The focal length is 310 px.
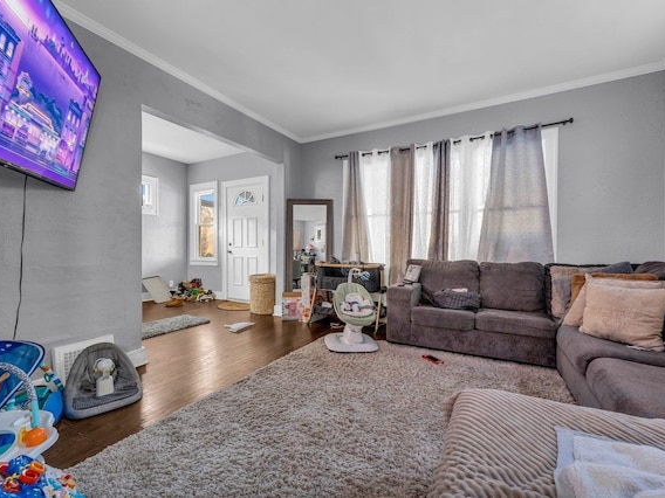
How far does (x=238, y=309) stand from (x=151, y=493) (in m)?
3.55

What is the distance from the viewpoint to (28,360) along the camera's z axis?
1430mm

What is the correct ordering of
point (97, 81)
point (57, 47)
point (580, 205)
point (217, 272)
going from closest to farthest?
point (57, 47), point (97, 81), point (580, 205), point (217, 272)

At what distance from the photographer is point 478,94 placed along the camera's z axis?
3.26 metres

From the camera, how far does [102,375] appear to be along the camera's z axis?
195 cm

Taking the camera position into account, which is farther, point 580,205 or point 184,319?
point 184,319

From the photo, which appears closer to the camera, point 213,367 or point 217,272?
point 213,367

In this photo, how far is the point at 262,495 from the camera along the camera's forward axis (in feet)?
3.96

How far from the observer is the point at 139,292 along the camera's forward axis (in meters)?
2.53

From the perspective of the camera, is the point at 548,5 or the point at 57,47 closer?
the point at 57,47

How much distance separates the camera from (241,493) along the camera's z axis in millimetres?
1209

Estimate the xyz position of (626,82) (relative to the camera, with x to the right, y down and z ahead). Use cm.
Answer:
(270, -153, 287)

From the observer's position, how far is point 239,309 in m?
4.68

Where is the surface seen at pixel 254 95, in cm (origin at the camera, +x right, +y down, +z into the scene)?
(-83, -163, 328)

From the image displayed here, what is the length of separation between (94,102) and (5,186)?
0.73 meters

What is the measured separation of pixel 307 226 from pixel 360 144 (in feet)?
4.39

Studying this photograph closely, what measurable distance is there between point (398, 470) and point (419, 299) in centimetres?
209

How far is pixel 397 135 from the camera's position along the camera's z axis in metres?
3.97

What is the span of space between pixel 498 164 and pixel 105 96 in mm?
3607

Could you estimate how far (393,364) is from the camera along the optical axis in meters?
2.52

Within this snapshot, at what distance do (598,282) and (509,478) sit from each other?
2.07 metres

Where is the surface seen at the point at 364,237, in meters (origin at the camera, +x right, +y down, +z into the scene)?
(0.42, -0.15, 4.07)

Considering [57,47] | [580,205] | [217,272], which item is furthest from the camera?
[217,272]
